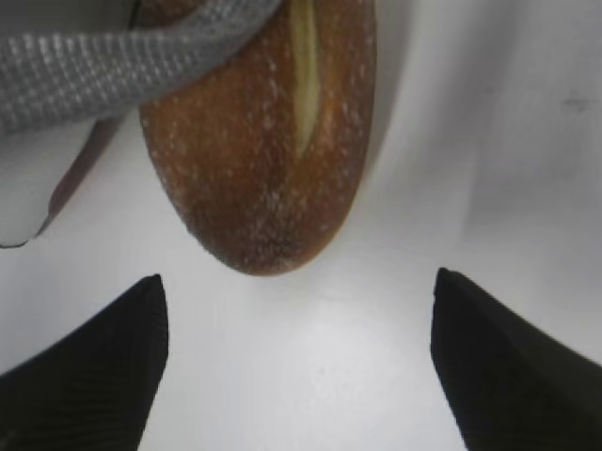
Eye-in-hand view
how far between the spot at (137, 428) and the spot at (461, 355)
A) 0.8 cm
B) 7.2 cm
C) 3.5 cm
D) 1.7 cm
B
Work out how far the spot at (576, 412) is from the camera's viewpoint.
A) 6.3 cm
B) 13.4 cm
A
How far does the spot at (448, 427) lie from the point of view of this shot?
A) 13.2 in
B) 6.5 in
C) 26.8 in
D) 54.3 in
B
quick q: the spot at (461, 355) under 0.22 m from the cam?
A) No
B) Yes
B
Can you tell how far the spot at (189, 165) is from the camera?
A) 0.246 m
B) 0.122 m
B
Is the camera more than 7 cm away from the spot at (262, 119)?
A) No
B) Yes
B
